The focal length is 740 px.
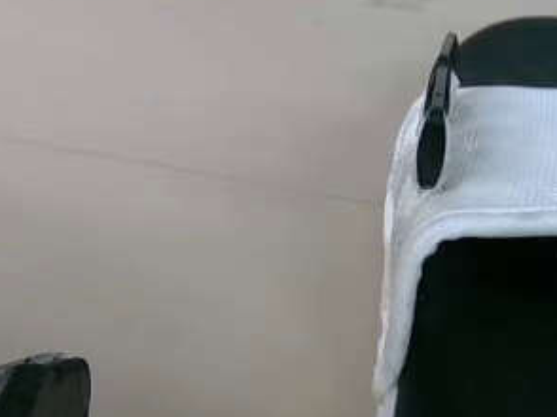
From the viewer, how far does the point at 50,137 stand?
25.9 centimetres

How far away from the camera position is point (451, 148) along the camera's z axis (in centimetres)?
16.7

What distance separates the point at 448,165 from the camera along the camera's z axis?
0.526 feet

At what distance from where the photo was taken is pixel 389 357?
0.478 ft

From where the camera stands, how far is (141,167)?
0.793 feet

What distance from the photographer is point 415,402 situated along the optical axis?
0.14 m

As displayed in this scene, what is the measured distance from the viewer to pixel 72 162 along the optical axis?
0.806 ft

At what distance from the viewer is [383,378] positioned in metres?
0.15
